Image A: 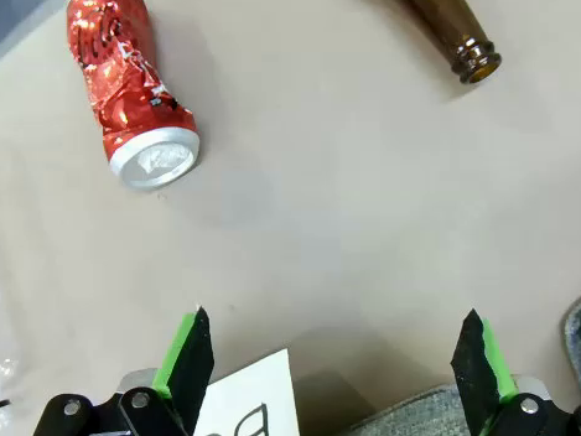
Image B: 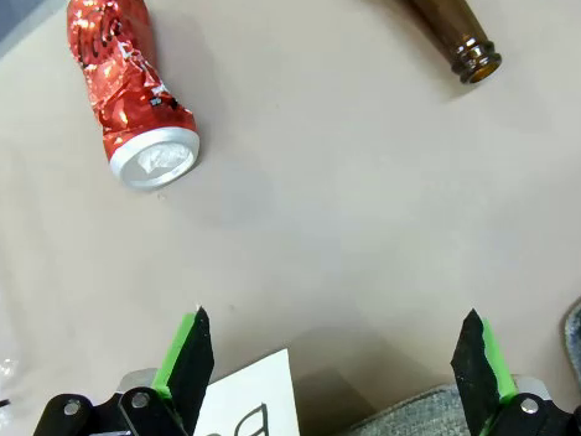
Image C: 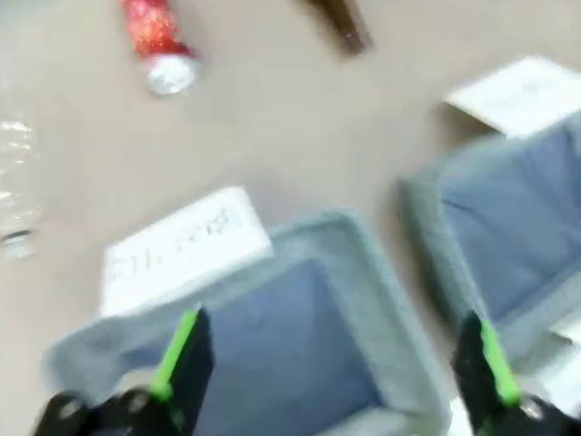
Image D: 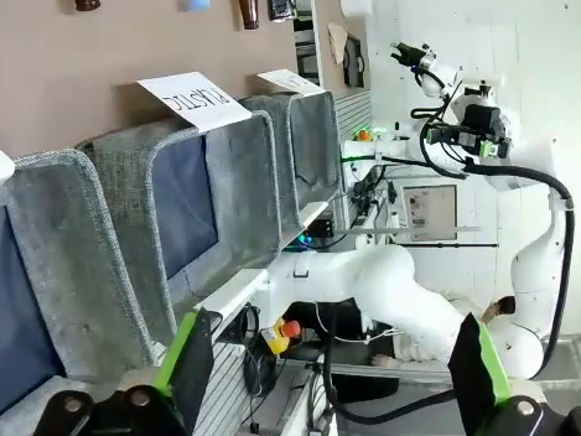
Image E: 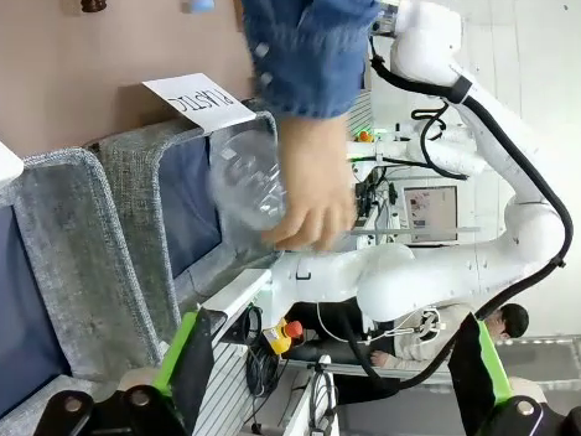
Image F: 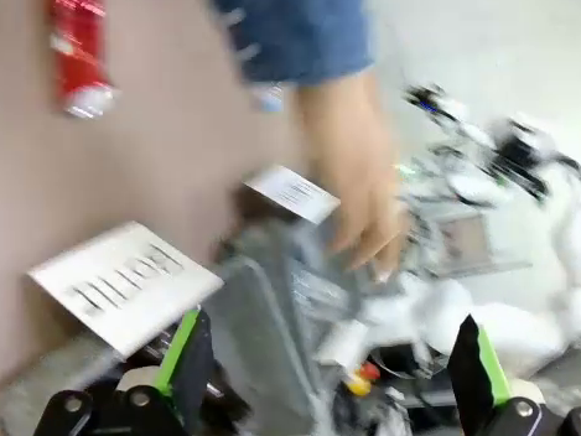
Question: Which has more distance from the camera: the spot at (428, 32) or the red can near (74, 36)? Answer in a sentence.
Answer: The more distant is the spot at (428, 32).

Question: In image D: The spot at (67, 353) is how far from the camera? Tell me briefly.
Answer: About 365 mm.

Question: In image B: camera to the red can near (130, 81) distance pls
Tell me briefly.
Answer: Roughly 227 mm.

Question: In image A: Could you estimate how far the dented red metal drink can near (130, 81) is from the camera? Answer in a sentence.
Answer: It's about 226 mm away.

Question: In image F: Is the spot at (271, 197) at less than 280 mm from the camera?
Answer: No.

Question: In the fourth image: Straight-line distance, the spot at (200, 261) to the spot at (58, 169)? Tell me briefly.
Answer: Best guess: 312 mm.

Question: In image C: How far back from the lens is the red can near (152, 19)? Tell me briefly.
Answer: About 419 mm.

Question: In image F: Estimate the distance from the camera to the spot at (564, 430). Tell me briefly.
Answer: Roughly 81 mm.

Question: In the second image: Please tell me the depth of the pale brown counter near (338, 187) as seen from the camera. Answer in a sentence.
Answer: It's 236 mm away.

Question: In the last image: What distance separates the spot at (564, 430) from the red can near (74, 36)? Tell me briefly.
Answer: Somewhere around 443 mm.

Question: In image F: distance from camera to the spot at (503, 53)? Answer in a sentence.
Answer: It's roughly 2367 mm from the lens.

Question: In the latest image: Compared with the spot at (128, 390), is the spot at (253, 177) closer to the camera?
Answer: No.

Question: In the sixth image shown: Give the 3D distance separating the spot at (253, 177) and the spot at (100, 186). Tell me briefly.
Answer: Straight line: 329 mm.

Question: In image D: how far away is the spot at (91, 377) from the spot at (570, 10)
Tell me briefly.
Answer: Best guess: 2811 mm.

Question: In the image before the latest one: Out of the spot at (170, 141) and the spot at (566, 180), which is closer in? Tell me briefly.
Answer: The spot at (170, 141), by the look of it.

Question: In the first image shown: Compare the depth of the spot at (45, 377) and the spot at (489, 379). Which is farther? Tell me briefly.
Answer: Farther: the spot at (45, 377)

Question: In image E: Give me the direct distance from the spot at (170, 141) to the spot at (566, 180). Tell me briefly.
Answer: Looks like 2733 mm.

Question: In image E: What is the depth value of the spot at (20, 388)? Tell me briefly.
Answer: Roughly 321 mm from the viewpoint.

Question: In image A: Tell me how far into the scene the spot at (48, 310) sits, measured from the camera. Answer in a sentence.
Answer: The camera is 263 mm from the spot at (48, 310).

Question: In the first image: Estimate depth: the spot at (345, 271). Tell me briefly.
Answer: Around 234 mm.

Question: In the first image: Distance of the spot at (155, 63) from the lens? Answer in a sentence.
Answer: It's 259 mm away.

